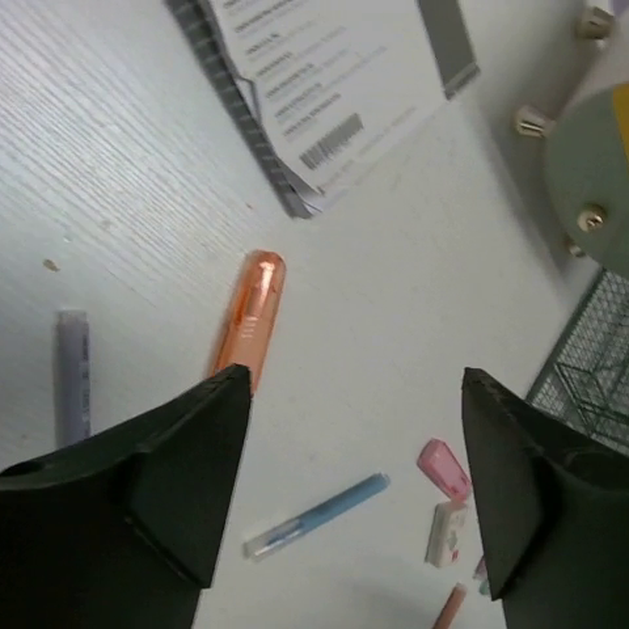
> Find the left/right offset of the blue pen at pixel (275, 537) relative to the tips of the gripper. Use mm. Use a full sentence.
The TCP must translate sideways to align with the blue pen at pixel (275, 537), by 59 mm to the left.
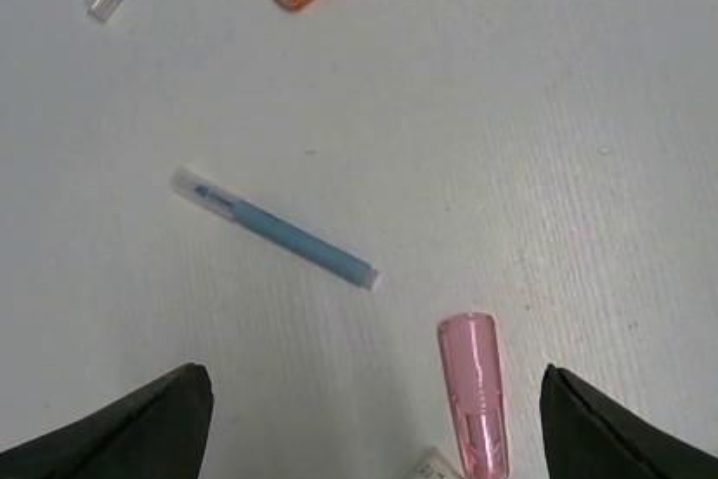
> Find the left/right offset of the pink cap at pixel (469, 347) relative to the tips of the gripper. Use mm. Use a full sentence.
The TCP must translate sideways to align with the pink cap at pixel (469, 347), by 38 mm to the right.
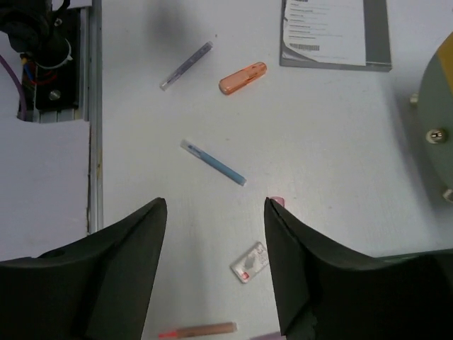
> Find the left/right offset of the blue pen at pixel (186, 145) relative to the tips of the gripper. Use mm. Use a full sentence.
The TCP must translate sideways to align with the blue pen at pixel (186, 145), by 59 mm to the left.
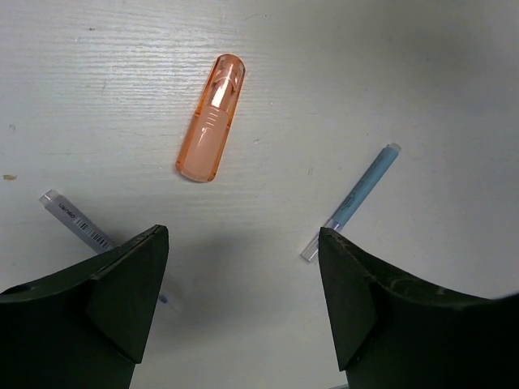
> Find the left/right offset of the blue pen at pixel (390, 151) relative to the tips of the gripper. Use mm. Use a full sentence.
The TCP must translate sideways to align with the blue pen at pixel (390, 151), by 116 mm to the right.
